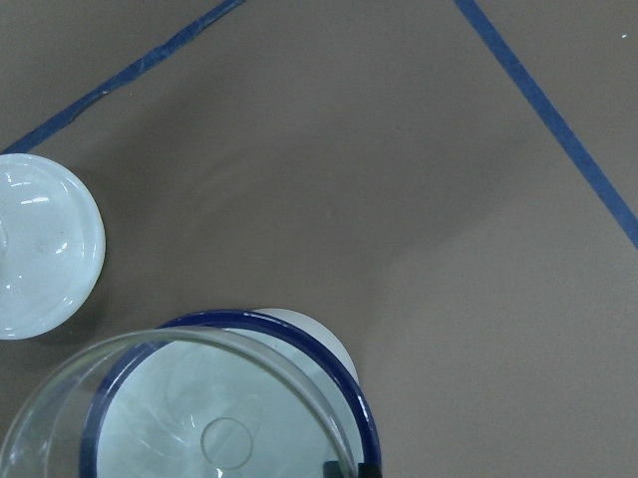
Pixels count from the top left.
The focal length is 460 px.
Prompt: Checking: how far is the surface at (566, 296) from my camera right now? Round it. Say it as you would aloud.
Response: twenty-five centimetres

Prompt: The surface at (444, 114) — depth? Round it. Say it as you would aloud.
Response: twenty-seven centimetres

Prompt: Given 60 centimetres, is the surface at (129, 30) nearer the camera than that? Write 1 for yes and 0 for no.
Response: 1

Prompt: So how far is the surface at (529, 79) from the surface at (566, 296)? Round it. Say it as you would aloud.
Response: twelve centimetres

